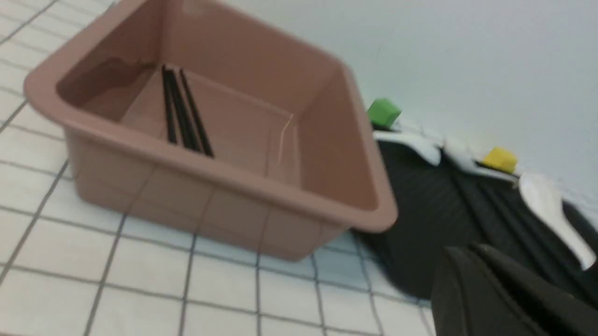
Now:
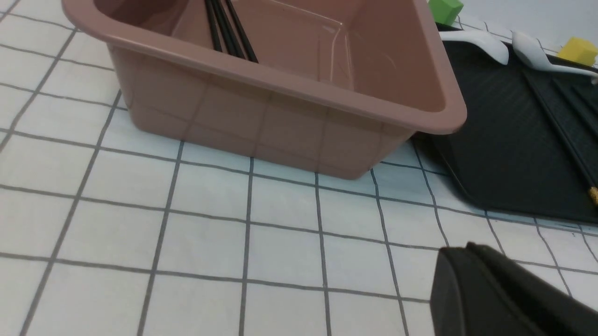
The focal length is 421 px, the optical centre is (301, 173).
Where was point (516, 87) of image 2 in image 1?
[446, 185]
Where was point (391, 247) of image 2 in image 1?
[327, 332]
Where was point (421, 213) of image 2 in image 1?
[357, 298]
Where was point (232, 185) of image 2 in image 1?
[172, 262]
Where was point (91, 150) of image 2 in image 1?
[29, 218]
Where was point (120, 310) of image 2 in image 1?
out of view
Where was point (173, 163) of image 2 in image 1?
[112, 236]
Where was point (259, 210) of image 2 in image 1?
[198, 288]
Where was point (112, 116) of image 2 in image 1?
[56, 186]
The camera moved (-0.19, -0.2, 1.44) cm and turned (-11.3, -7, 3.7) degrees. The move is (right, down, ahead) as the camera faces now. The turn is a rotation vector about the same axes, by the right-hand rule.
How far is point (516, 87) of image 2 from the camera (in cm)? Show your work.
Same point in image 1: (446, 185)
Lens distortion: small
Without the rotation = (446, 185) rotated by (11.3, 7, -3.7) degrees = (507, 88)
Shift in x = 507 − 516 = -9 px, too small to triangulate
Depth by eye ≈ 50.2 cm
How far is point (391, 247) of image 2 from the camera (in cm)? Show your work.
Same point in image 1: (327, 332)
Lens distortion: small
Without the rotation = (327, 332) rotated by (11.3, 7, -3.7) degrees = (384, 241)
Shift in x = 384 − 391 = -7 px, too small to triangulate
Depth by eye ≈ 28.0 cm
